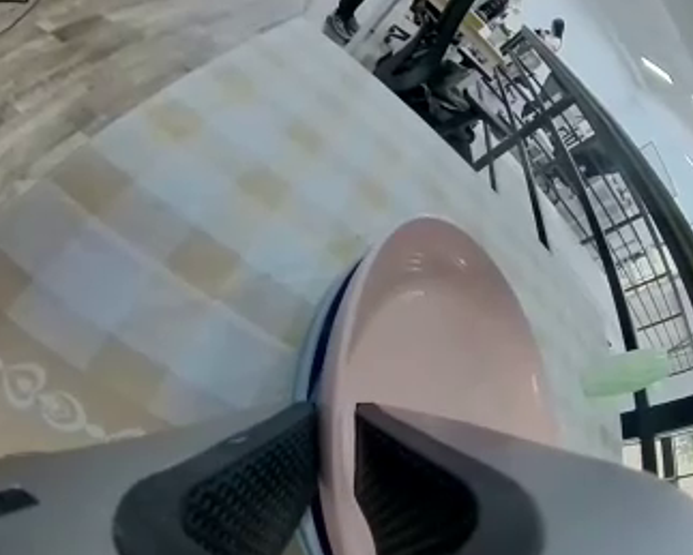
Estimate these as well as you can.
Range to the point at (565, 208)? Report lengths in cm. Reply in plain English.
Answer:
Maybe 349.3 cm.
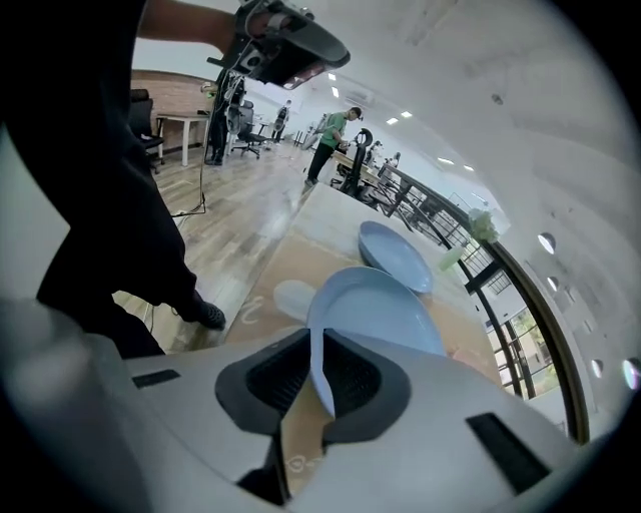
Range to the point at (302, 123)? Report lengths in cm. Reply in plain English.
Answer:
Maybe 414.9 cm.
